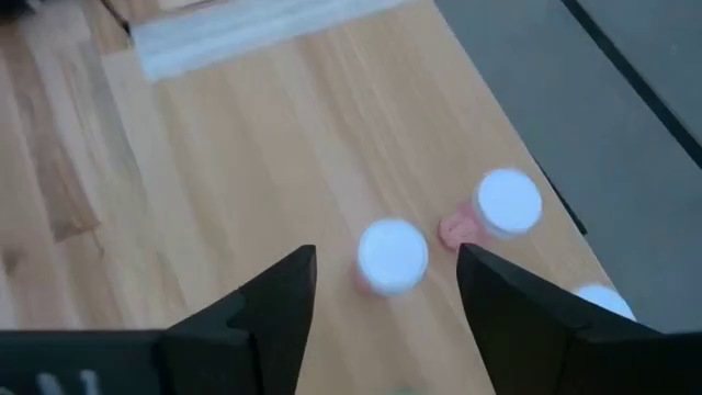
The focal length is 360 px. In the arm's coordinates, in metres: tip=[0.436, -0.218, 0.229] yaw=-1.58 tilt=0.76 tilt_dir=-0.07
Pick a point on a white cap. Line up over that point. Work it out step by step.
White cap: pixel (393, 250)
Spot straight below the gripper: (381, 273)
Gap right in the picture ≈ 0.004 m
Gap up in the picture ≈ 0.008 m
Picture right, in the arm's axes = (cos(yaw), sin(yaw)) = (cos(-1.58), sin(-1.58)) = (-0.009, -1.000)
Picture up, in the arm's axes = (-sin(yaw), cos(yaw)) = (1.000, -0.009)
Move = gap right · picture right + gap up · picture up = 0.004 · (-0.009, -1.000) + 0.008 · (1.000, -0.009) = (0.008, -0.004) m
Goal = tip + move = (0.436, -0.218) + (0.008, -0.004) = (0.444, -0.222) m
Length of the move = √(0.008² + (-0.004)²) = 0.009 m
Lined up before moving (within 0.02 m)? 0.009 < 0.02, so yes
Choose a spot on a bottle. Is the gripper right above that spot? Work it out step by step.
Bottle: pixel (500, 213)
Spot straight below the gripper: (381, 273)
Gap right in the picture ≈ 0.048 m
Gap up in the picture ≈ 0.024 m
Picture right, in the arm's axes = (cos(yaw), sin(yaw)) = (cos(-1.58), sin(-1.58)) = (-0.009, -1.000)
Picture up, in the arm's axes = (-sin(yaw), cos(yaw)) = (1.000, -0.009)
Move = gap right · picture right + gap up · picture up = 0.048 · (-0.009, -1.000) + 0.024 · (1.000, -0.009) = (0.024, -0.048) m
Goal = tip + move = (0.436, -0.218) + (0.024, -0.048) = (0.460, -0.266) m
Length of the move = √(0.024² + (-0.048)²) = 0.054 m
Lined up (within 0.02 m)? 0.054 ≥ 0.02, so no
